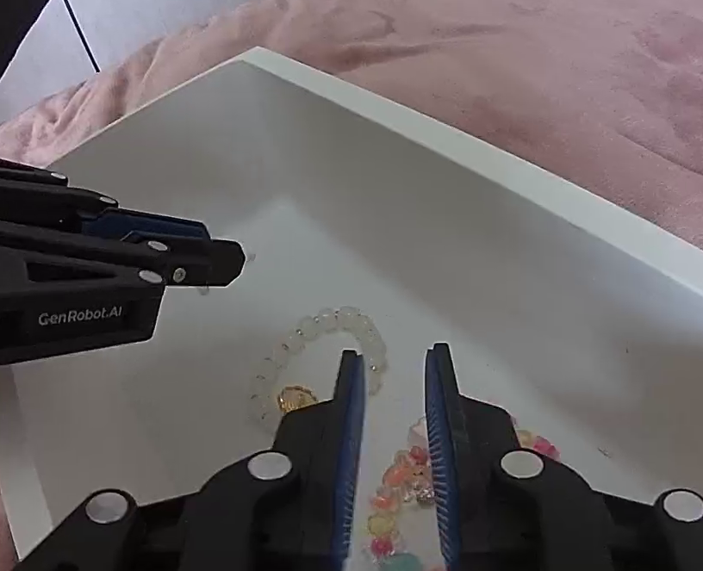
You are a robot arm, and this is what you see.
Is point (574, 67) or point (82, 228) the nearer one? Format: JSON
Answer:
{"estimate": "point (82, 228)"}
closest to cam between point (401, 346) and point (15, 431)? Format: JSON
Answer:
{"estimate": "point (15, 431)"}
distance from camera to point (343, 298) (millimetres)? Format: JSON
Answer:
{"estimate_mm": 266}
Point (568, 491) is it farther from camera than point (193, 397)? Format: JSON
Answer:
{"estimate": false}
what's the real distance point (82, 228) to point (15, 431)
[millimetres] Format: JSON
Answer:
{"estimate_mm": 83}
